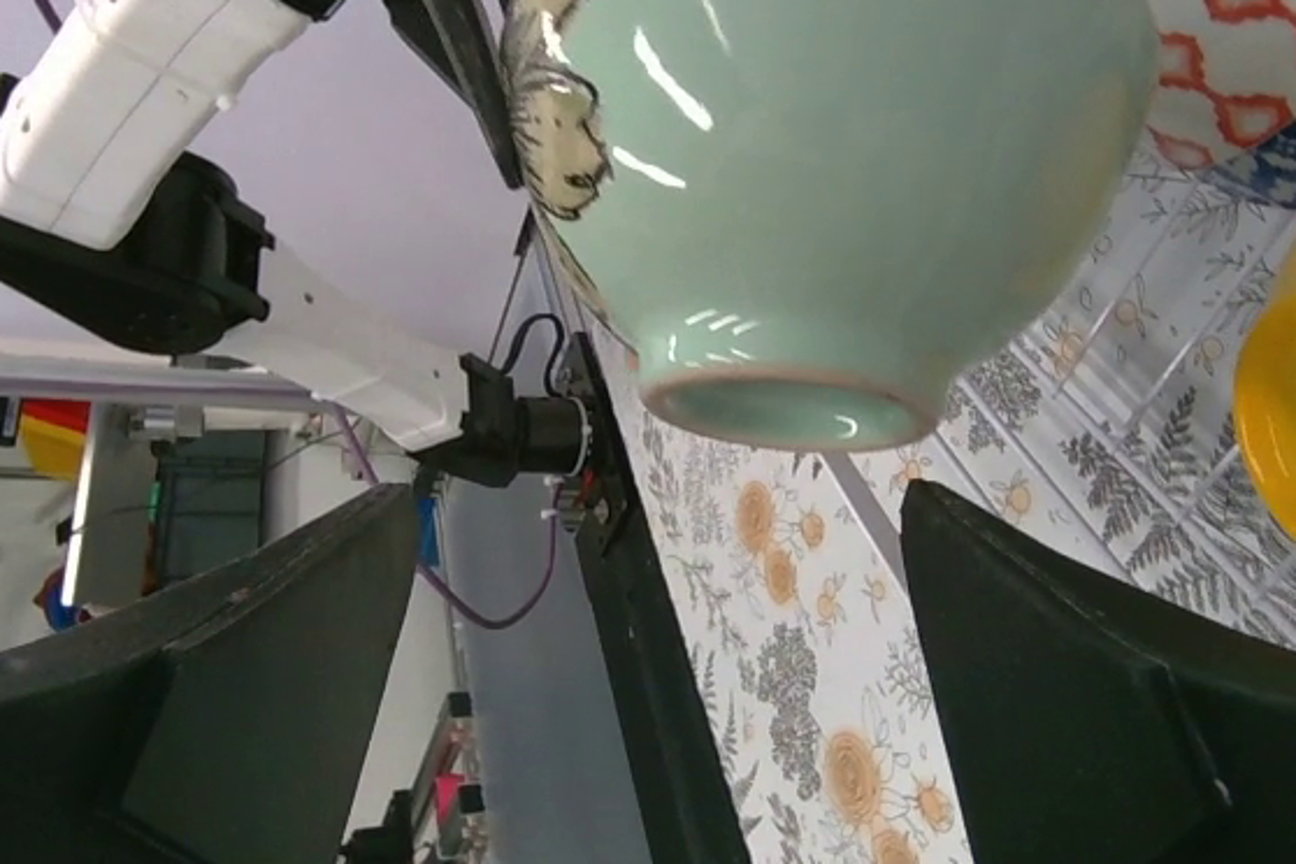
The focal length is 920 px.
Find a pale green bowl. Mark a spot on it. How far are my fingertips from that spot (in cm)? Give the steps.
Where the fingertips would meet: at (659, 497), depth ≈ 14.9 cm
Pale green bowl: at (830, 101), depth ≈ 12.3 cm
Ahead = object depth - fingertip depth = 12.3 - 14.9 = -2.6 cm
Right of the fingertips ≈ 2.3 cm
Down from the fingertips ≈ -5.7 cm
Total distance = √(ahead² + right² + down²) = √((-2.6)² + 2.3² + (-5.7)²) = 6.7 cm
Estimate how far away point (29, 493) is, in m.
2.982
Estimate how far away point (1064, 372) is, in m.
0.330
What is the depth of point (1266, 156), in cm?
21.7
